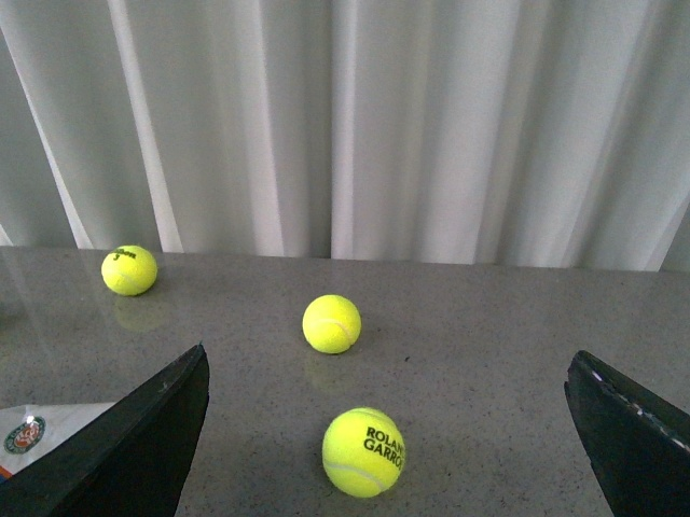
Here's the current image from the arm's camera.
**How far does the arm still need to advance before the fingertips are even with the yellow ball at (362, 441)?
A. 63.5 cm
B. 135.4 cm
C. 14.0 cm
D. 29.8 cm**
C

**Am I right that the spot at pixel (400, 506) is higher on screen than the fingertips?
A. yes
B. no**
B

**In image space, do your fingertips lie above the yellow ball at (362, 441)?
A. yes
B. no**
A

